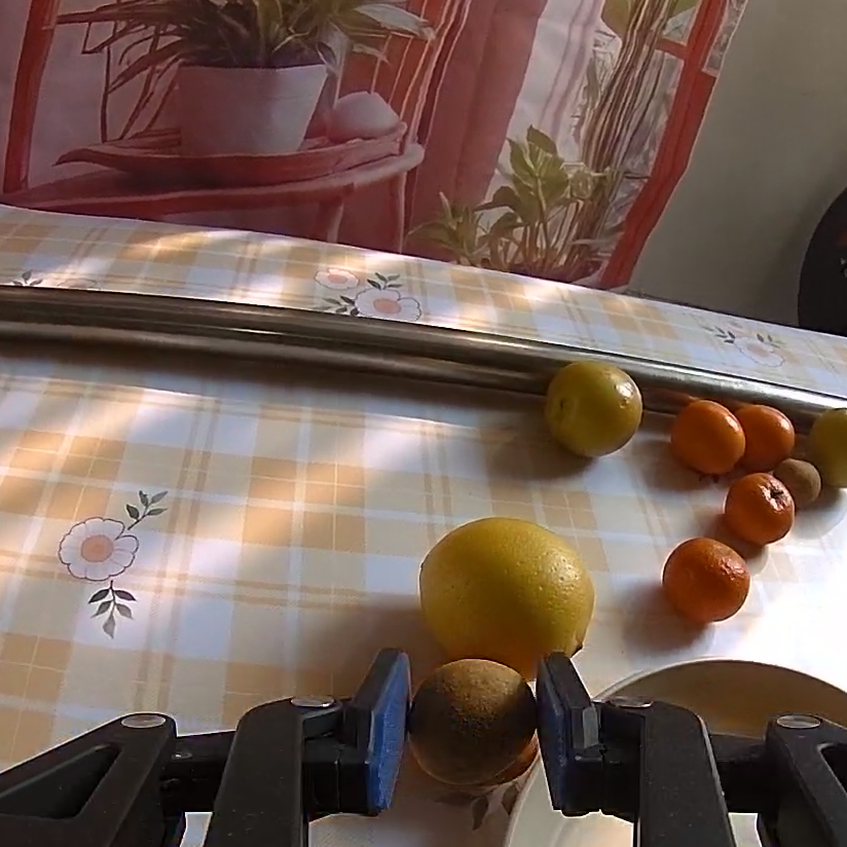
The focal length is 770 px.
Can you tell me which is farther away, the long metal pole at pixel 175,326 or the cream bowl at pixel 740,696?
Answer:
The long metal pole
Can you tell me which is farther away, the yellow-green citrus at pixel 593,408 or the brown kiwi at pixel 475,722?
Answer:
The yellow-green citrus
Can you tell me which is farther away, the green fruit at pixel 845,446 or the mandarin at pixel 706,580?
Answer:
The green fruit
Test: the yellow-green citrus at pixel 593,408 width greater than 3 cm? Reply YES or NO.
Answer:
YES
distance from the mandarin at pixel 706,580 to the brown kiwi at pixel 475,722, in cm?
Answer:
19.6 cm
